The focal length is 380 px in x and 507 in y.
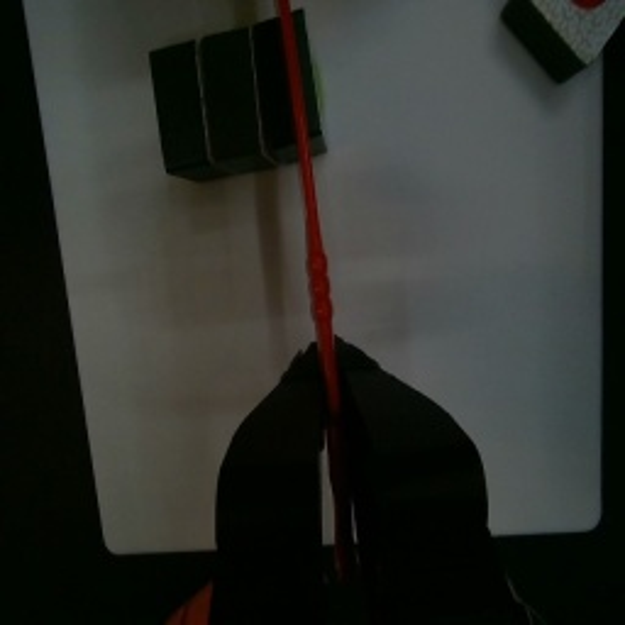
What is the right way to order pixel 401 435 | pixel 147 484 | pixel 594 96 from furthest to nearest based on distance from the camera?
pixel 147 484, pixel 594 96, pixel 401 435

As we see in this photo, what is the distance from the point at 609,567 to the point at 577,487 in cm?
3.7

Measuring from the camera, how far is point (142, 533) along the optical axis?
0.220 metres

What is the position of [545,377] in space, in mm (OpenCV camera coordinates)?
(114, 24, 187)

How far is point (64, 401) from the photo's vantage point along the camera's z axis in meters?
0.218

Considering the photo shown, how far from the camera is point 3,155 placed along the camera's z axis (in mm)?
206

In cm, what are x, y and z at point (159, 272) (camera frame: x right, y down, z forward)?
(-8.3, -1.6, 20.4)

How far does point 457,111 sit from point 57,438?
25.5 cm

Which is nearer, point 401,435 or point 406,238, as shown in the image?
point 401,435

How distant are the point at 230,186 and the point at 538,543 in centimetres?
21.0

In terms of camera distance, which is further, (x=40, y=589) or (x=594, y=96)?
(x=40, y=589)

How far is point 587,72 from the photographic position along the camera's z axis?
172mm

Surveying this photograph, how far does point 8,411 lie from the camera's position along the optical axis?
222 millimetres

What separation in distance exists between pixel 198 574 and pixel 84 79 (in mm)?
214

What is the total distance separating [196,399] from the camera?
20.9 centimetres

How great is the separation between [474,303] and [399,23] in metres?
0.107

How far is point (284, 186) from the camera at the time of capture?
0.628ft

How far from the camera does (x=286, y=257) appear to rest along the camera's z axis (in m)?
0.195

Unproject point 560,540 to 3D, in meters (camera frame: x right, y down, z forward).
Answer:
(0.127, 0.088, 0.195)

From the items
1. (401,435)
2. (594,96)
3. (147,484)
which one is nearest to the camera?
(401,435)

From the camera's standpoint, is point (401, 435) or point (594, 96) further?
point (594, 96)

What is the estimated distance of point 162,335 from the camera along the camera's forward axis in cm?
20.7

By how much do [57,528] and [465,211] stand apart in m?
0.267
